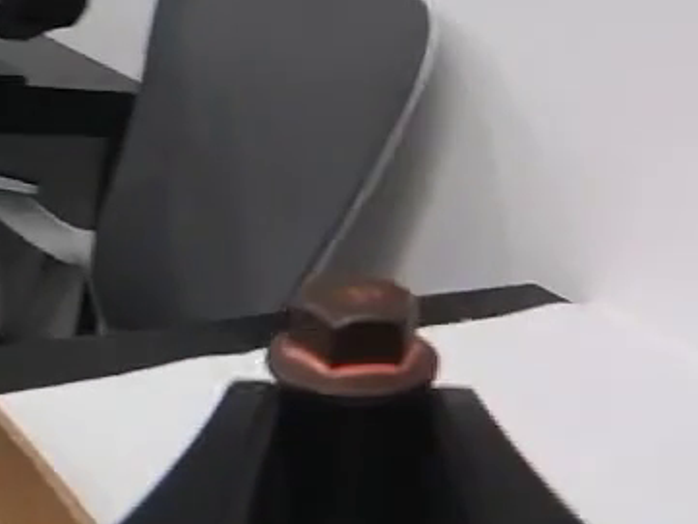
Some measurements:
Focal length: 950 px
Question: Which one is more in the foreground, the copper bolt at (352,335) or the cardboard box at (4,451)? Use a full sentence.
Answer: Measured from the camera, the closer of the copper bolt at (352,335) and the cardboard box at (4,451) is the copper bolt.

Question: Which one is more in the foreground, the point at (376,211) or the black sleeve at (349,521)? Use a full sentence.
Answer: Measured from the camera, the closer of the point at (376,211) and the black sleeve at (349,521) is the black sleeve at (349,521).

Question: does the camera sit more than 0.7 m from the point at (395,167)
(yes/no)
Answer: yes

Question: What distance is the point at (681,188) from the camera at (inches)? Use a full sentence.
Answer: Along the camera's viewing axis, the point at (681,188) is 31.8 in out.

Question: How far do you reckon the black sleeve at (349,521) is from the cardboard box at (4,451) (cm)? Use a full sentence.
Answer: The direct distance between the black sleeve at (349,521) and the cardboard box at (4,451) works out to 36.0 cm.

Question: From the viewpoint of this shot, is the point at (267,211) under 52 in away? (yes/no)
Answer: yes

